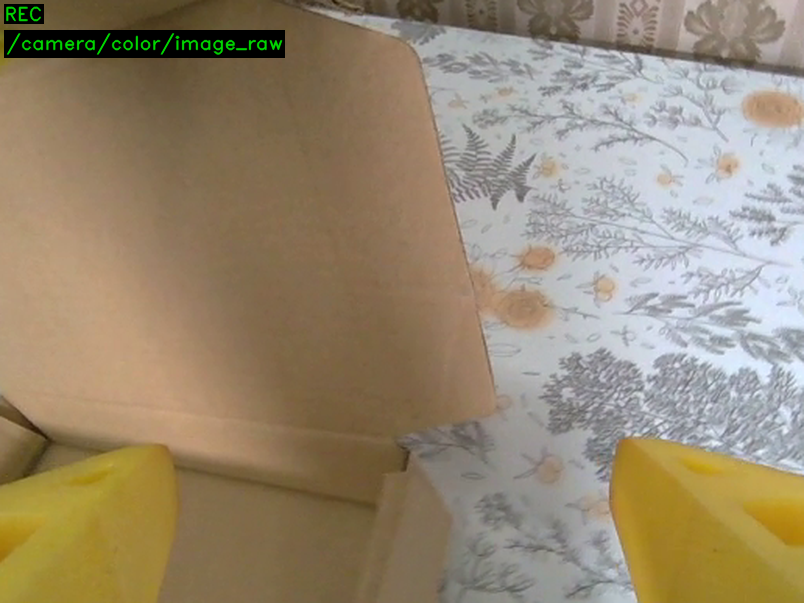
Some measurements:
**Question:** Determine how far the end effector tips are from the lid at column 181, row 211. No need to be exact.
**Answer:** 15 cm

